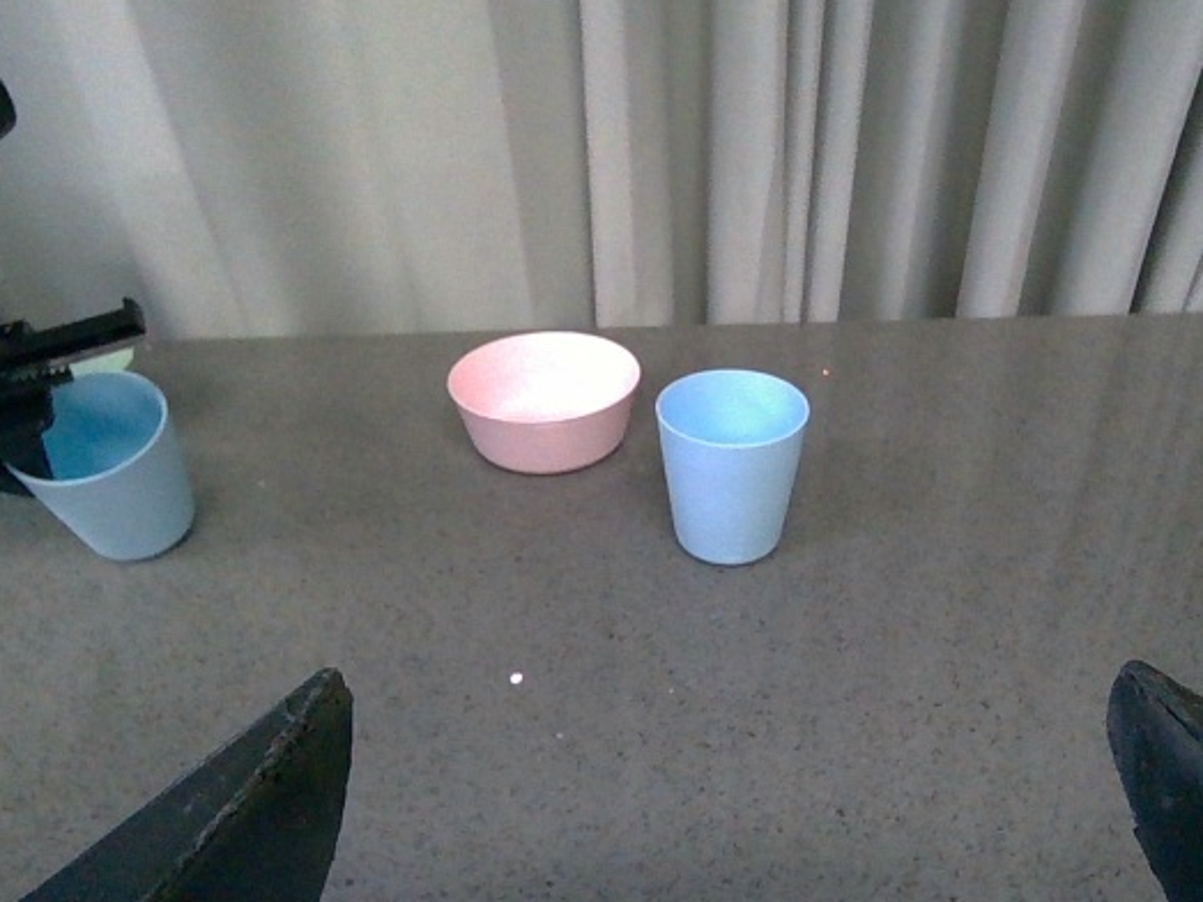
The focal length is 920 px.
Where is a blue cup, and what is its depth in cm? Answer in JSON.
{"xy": [730, 422], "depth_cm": 50.7}
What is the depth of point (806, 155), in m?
0.664
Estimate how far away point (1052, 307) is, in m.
0.767
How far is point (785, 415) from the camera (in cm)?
48.0
